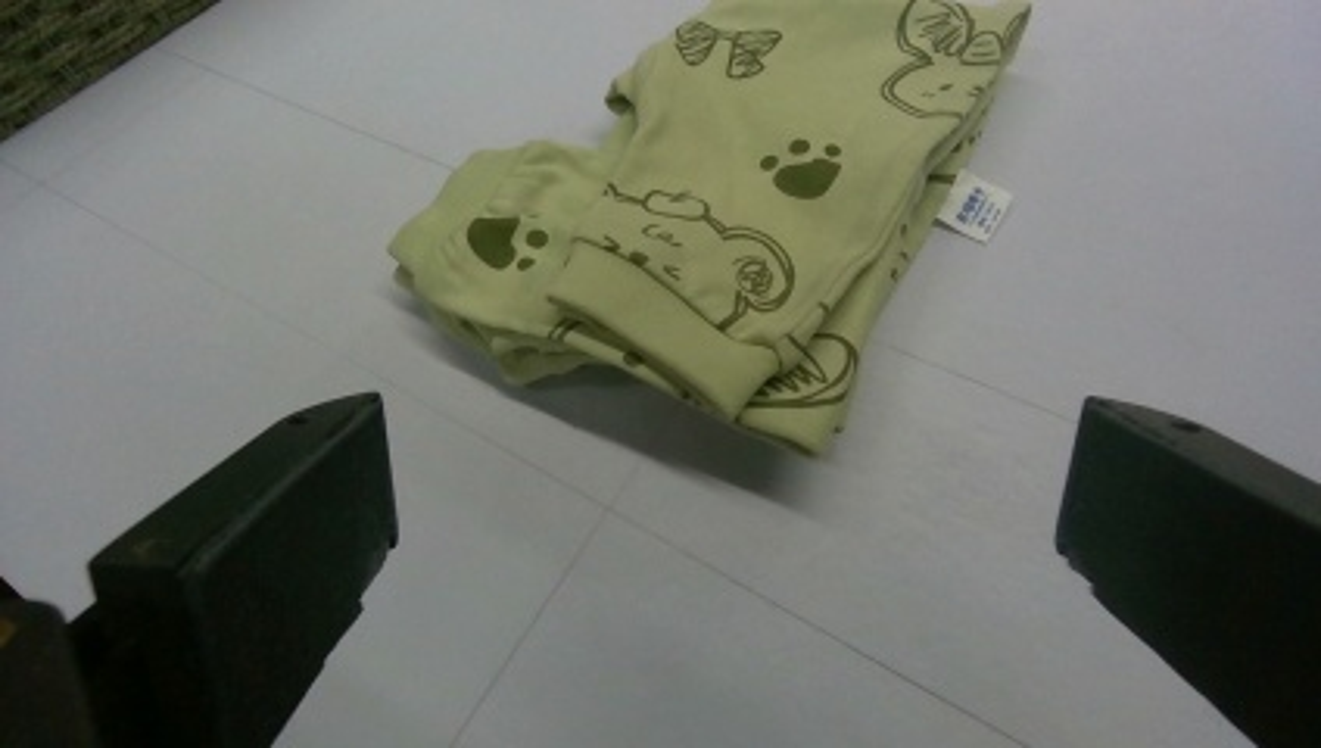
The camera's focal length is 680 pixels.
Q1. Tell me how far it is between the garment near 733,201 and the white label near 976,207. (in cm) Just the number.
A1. 9.4

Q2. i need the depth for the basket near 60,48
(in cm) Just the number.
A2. 31.7

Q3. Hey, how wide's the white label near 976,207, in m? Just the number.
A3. 0.019

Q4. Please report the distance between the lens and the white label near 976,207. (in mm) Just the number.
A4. 248

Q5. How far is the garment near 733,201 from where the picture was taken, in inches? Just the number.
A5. 9.0

